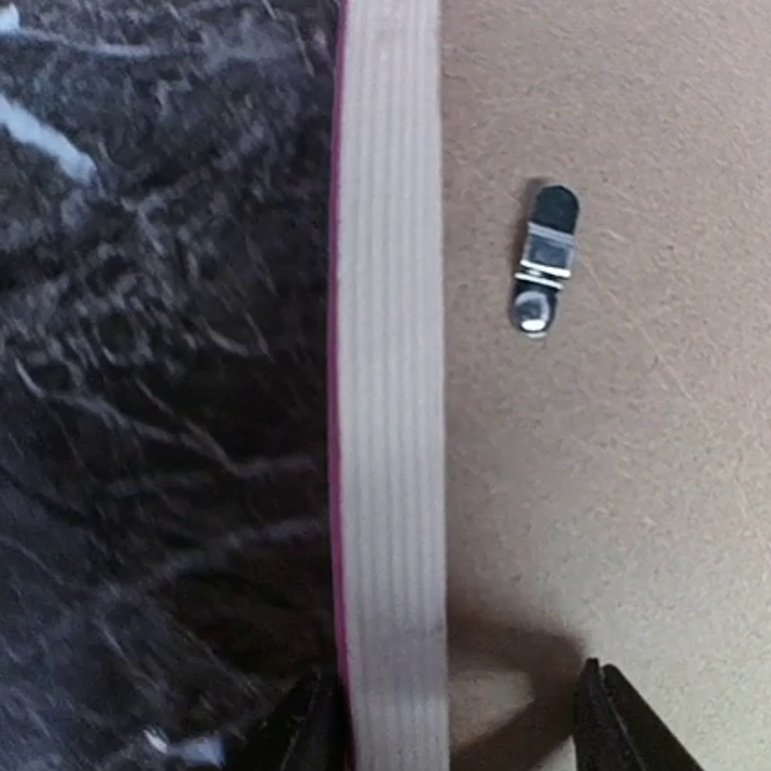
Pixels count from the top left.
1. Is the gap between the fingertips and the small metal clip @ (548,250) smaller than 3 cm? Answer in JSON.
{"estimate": false}
